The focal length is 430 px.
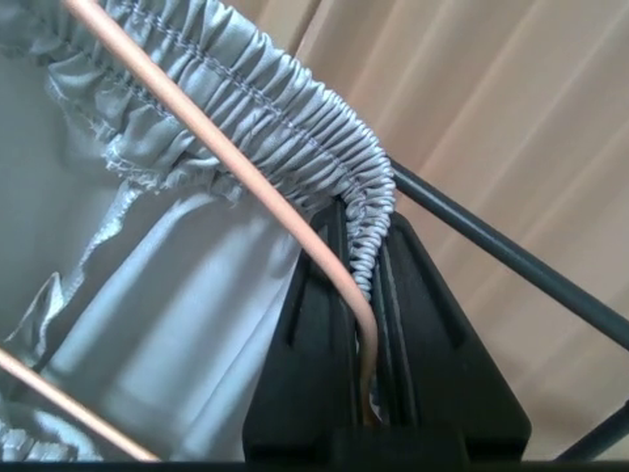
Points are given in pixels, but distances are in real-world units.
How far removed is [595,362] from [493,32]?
1.614ft

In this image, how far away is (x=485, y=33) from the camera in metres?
0.48

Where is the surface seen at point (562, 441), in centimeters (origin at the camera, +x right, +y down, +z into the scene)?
(41.5, 34.3, 69.7)

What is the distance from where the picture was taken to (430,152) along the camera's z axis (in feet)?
1.82

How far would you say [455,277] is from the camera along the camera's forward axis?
0.63 m

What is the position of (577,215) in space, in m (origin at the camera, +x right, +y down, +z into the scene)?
(0.329, -0.025, 0.524)

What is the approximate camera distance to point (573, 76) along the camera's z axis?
1.537 feet

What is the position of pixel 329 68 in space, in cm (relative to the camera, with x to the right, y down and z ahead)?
(2.0, -21.7, 55.6)

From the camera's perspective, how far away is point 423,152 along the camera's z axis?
0.56 metres

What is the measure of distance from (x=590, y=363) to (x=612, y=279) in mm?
157

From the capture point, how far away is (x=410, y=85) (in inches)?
20.82

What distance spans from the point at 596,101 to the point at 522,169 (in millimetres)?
106

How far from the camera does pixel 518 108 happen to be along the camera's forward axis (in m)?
0.50

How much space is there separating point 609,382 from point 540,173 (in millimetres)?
357

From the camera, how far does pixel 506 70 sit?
0.49 meters

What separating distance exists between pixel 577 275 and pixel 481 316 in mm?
145

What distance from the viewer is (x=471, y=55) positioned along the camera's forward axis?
1.625 ft

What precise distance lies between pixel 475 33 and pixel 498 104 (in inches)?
3.37
